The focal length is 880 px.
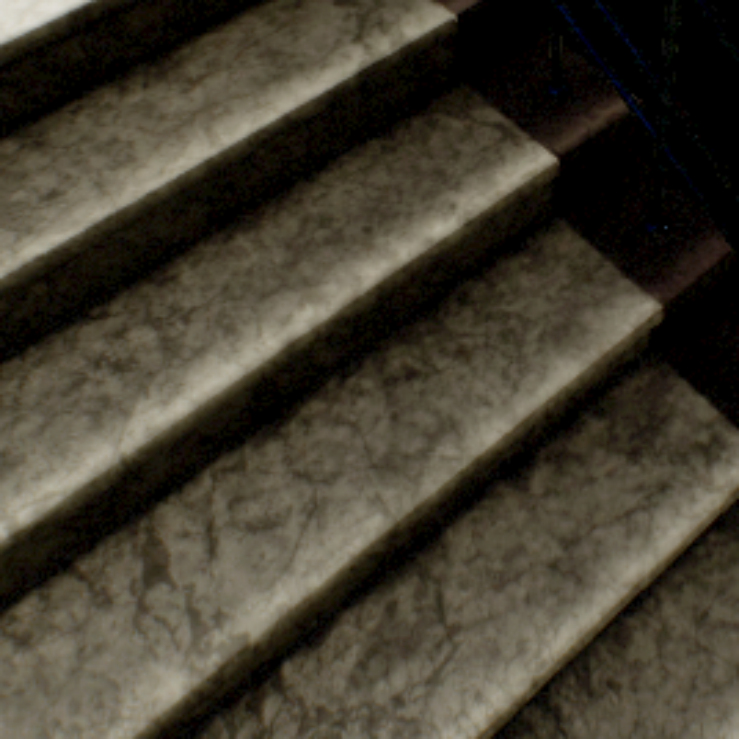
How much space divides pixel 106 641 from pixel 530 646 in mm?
667

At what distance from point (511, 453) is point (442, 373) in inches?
8.3

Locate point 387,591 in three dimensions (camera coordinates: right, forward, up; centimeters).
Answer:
(5, 167, -37)

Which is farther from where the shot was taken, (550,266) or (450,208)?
(550,266)

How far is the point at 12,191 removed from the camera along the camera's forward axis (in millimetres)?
1575

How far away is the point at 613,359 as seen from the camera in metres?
1.61

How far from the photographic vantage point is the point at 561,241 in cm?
171

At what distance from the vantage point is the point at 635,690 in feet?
5.48

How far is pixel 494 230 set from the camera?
66.3 inches

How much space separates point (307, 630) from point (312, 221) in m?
0.70

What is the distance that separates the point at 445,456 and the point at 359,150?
23.8 inches

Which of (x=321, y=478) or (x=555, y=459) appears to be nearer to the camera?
(x=321, y=478)

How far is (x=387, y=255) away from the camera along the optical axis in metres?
1.57

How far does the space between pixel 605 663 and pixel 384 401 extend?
0.62 metres

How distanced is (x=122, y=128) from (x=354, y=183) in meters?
0.42

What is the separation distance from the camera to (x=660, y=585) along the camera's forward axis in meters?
1.73

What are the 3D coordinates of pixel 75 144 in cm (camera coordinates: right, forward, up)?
(-50, 160, 41)

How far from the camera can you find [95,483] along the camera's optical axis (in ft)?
4.90

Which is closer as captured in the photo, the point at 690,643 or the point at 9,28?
the point at 9,28

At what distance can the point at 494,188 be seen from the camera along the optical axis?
5.22 feet

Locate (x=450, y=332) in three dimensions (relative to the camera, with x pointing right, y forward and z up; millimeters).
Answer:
(159, 1675, 78)
